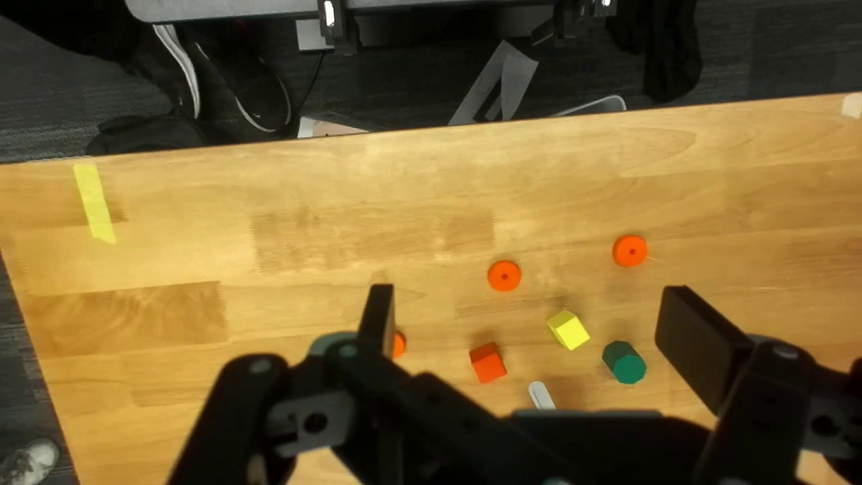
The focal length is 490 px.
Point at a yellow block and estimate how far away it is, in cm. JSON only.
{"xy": [569, 330], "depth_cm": 56.5}
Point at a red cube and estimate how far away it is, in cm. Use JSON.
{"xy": [488, 364], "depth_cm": 57.1}
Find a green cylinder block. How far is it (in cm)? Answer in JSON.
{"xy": [625, 364], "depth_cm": 57.0}
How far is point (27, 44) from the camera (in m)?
1.171
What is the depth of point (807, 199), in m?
0.565
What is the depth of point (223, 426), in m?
0.089
